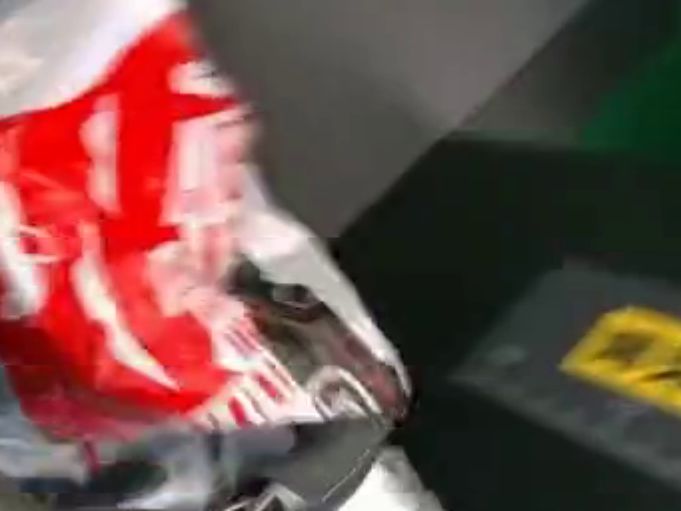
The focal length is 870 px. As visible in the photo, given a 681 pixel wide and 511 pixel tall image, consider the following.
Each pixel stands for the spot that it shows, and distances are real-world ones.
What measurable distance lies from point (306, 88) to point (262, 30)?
2.8 centimetres

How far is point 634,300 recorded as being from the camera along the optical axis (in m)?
0.242

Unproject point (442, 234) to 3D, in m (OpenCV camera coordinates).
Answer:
(0.035, -0.007, 0.311)

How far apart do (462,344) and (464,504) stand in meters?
0.059

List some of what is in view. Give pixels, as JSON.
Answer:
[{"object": "parcel", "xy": [54, 222]}]

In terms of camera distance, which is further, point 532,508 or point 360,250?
point 360,250

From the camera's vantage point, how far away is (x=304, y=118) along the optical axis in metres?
0.326

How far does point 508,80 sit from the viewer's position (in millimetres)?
397

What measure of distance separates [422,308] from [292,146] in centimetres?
8.3

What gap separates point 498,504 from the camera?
0.212 metres

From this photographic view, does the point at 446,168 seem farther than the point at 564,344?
Yes

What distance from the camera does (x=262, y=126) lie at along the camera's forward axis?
0.313m

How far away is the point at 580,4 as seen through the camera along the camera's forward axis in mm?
424

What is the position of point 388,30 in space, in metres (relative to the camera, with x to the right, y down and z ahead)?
(0.018, -0.087, 0.345)

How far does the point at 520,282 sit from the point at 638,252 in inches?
1.37

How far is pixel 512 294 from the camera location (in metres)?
0.269

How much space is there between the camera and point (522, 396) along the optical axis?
0.235 m
